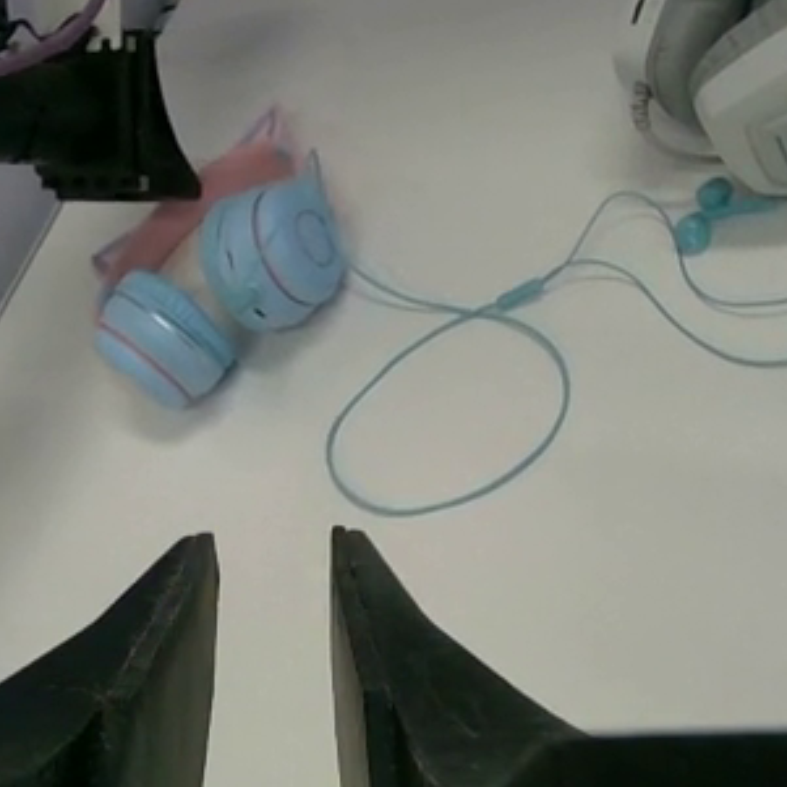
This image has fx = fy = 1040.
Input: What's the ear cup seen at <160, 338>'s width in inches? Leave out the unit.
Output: 2.2
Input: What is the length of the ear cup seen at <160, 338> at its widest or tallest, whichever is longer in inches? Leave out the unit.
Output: 3.1
